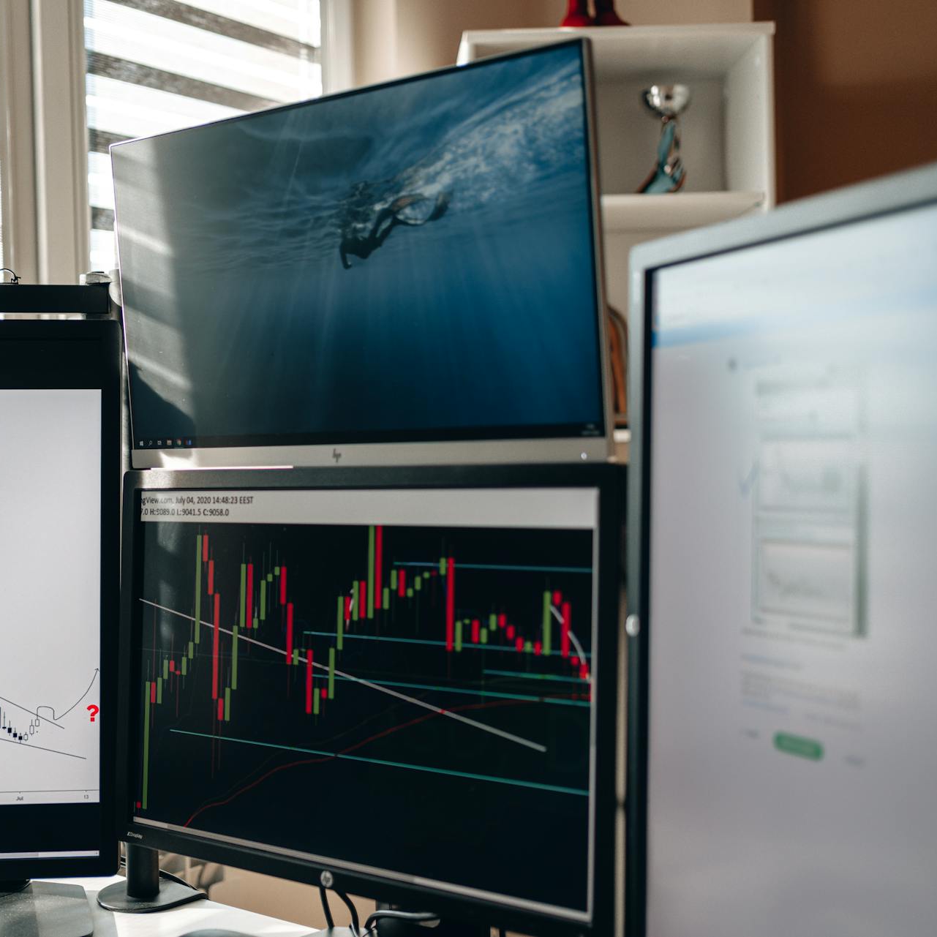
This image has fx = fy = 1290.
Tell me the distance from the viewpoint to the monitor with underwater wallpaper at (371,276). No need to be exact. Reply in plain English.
The distance between the lens and the monitor with underwater wallpaper at (371,276) is 1.1 meters.

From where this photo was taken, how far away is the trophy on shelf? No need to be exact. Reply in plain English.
The z-distance from the camera to the trophy on shelf is 2.2 meters.

